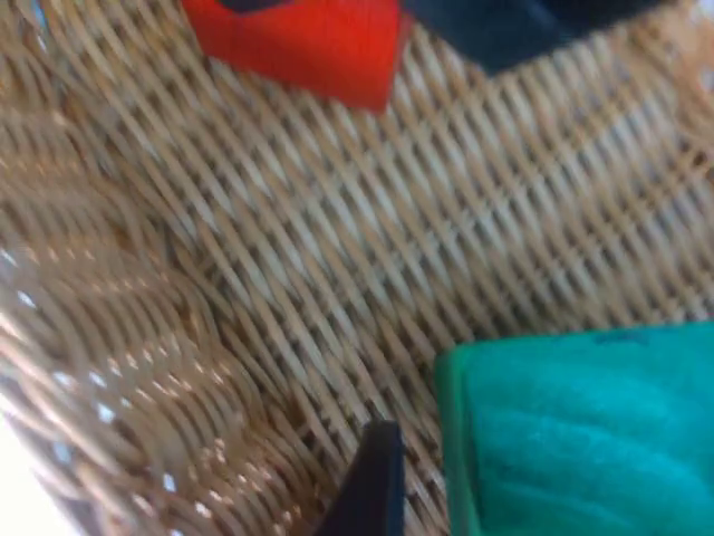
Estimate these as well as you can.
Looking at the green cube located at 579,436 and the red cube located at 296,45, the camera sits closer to the green cube.
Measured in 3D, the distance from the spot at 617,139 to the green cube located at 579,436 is 9.0cm.
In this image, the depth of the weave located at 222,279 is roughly 17.4cm.
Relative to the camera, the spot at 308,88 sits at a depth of 17.4cm.
